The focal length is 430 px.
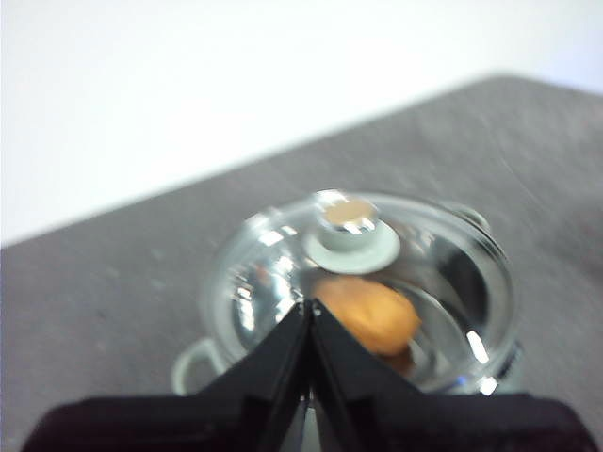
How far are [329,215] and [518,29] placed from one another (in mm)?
998

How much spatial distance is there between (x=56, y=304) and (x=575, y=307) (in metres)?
0.63

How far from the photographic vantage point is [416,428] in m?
0.05

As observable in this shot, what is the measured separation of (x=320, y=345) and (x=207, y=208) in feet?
2.12

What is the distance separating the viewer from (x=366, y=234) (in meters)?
0.30

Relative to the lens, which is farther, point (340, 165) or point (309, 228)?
point (340, 165)

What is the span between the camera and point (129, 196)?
0.77 m

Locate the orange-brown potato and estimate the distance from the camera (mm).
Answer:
(369, 314), 353 mm

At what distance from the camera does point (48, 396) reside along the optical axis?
0.45 metres

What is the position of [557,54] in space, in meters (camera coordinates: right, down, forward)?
(0.632, -0.440, 1.092)

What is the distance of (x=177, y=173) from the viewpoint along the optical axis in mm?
799

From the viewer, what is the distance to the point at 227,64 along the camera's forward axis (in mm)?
746

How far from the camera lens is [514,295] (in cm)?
30.3

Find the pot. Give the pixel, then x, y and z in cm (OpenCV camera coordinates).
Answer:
[367, 293], at (5.1, 5.8, 37.1)

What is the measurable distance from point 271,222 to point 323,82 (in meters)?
0.53

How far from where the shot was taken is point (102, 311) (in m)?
0.55

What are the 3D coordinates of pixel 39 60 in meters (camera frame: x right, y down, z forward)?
(-0.384, -0.237, 0.611)

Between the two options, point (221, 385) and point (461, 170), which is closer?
point (221, 385)

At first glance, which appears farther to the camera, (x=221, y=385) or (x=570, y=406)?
(x=570, y=406)
